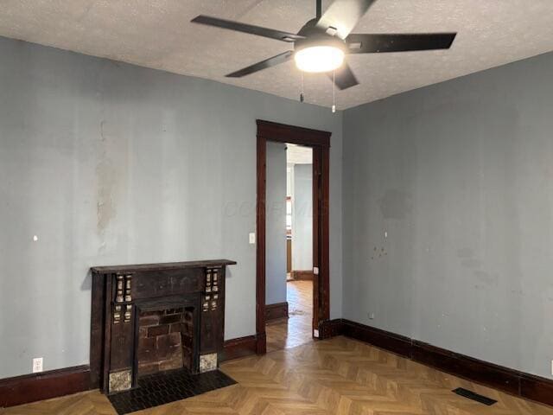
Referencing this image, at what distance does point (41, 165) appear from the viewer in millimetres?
3143

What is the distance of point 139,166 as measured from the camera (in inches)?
141

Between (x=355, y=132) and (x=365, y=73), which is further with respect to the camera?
(x=355, y=132)

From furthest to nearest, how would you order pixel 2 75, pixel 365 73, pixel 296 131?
pixel 296 131 → pixel 365 73 → pixel 2 75

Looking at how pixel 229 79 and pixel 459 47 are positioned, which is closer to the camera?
pixel 459 47

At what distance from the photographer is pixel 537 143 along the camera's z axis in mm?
3281

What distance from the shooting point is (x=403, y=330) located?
4258mm

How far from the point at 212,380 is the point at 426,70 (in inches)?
126

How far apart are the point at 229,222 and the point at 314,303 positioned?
1.52 metres

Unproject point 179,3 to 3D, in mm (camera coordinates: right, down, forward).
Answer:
(-570, -1193, 2479)

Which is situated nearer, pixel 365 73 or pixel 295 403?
pixel 295 403

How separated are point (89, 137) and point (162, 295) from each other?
1.40m

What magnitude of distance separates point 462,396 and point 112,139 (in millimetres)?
3450

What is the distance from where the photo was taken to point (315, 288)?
4.85 m

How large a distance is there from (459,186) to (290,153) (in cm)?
434

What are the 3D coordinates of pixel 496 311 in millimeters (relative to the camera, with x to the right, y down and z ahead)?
(1828, 865, 3514)

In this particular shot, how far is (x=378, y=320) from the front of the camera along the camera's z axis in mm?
4539

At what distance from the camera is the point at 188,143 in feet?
12.6

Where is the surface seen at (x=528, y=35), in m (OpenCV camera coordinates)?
(1.72, -1.18, 2.89)

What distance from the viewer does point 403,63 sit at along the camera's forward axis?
11.3ft

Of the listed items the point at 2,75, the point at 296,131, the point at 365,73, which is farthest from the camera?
the point at 296,131

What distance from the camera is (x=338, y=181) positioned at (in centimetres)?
497

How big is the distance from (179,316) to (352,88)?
2.69 metres
